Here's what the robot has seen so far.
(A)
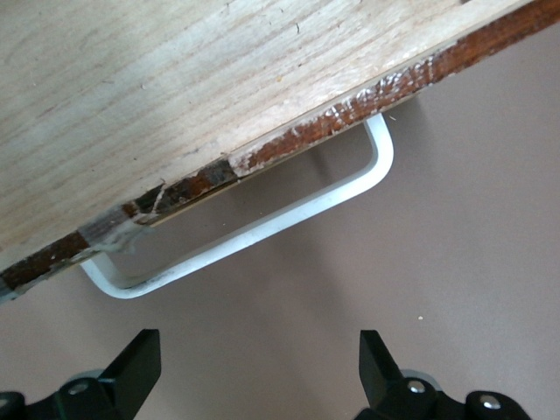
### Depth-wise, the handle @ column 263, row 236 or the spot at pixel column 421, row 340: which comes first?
handle @ column 263, row 236

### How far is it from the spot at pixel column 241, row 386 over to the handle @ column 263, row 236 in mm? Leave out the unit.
265

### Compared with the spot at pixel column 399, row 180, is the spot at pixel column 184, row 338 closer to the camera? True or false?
false

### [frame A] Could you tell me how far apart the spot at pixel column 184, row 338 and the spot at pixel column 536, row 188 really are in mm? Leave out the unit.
362

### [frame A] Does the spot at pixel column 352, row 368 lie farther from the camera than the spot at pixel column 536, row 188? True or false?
true

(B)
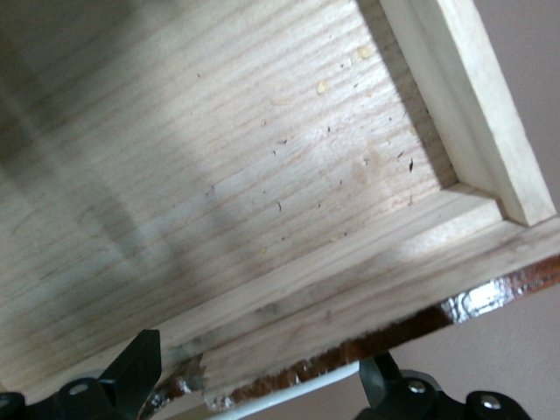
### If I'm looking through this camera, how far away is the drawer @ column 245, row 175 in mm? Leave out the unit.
175

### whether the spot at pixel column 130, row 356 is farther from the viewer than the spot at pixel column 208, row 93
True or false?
false

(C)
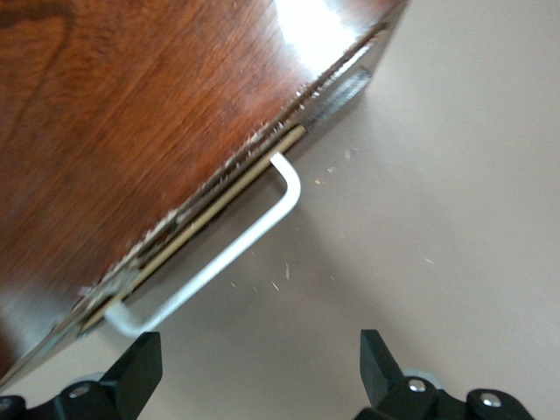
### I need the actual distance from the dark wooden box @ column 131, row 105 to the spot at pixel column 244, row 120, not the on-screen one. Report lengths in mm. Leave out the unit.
53

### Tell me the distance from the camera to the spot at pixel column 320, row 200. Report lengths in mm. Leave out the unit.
357

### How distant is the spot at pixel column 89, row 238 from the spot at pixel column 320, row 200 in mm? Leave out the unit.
236

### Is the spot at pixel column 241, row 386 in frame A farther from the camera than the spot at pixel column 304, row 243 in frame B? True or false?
true

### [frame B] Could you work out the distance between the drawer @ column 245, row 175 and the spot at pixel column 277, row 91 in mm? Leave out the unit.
44

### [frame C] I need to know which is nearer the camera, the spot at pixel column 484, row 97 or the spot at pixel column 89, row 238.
spot at pixel column 89, row 238

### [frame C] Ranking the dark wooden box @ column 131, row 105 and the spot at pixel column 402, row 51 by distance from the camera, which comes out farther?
spot at pixel column 402, row 51

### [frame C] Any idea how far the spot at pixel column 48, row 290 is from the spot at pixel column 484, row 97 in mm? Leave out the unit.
378

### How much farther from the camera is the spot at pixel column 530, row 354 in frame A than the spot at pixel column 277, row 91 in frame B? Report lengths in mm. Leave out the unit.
159

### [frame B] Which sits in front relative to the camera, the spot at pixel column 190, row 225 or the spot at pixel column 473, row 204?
spot at pixel column 473, row 204

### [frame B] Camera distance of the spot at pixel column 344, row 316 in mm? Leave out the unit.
127

